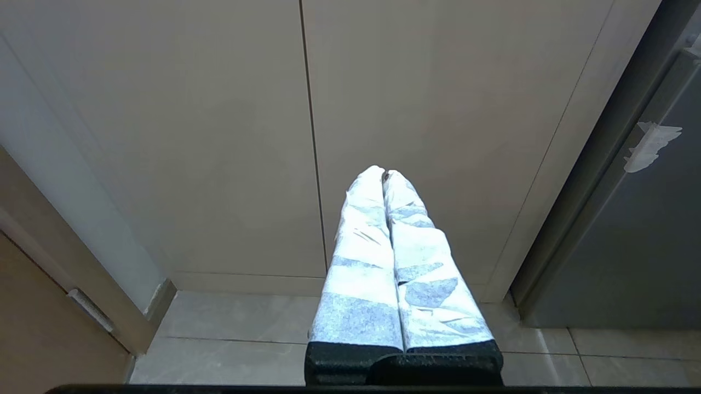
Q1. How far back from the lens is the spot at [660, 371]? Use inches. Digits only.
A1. 38.1

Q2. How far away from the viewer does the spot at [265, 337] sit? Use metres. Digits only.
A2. 1.165

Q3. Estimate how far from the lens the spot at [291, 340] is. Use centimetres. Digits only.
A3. 115.1

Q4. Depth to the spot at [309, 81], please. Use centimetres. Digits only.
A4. 73.6

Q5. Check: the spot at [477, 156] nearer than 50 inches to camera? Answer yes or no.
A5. yes

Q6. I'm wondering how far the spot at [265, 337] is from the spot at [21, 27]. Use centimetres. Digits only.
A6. 99.2

